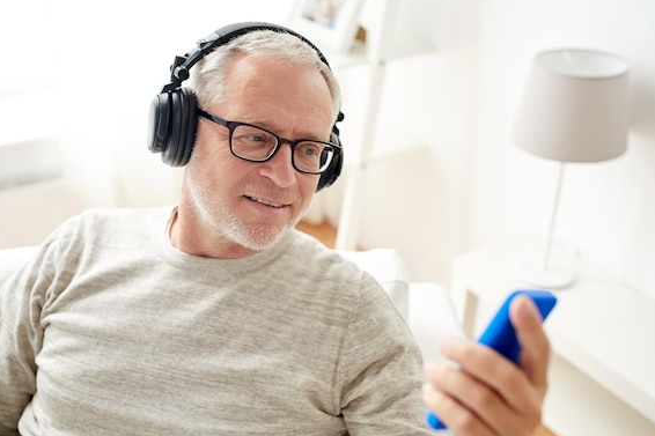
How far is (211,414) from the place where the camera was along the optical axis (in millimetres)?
1272

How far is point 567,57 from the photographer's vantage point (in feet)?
6.56

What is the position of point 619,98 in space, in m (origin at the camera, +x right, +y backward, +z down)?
(0.71, -1.85, -0.29)

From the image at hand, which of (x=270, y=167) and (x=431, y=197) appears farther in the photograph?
(x=431, y=197)

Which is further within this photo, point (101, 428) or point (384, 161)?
point (384, 161)

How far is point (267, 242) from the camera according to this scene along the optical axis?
4.40 feet

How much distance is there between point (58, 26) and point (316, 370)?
5.38 feet

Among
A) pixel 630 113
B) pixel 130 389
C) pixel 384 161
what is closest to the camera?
pixel 130 389

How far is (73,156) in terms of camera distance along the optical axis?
252 centimetres

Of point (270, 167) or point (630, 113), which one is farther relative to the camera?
point (630, 113)

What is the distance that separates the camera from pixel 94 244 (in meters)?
1.49

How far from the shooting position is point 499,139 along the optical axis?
8.05 feet

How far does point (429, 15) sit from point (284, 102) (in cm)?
145

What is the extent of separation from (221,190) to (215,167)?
1.7 inches

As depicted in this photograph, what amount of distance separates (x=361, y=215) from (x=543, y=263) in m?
1.18

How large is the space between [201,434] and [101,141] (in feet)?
4.96

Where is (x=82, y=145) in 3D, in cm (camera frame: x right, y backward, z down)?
(-80, -251, -24)

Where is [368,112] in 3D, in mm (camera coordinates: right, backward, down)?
(131, -2448, -336)

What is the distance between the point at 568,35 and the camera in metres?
2.13

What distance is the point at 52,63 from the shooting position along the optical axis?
257cm

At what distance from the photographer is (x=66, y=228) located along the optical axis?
59.6 inches

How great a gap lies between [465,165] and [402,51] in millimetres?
449

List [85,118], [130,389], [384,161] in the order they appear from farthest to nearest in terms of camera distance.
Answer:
[384,161], [85,118], [130,389]
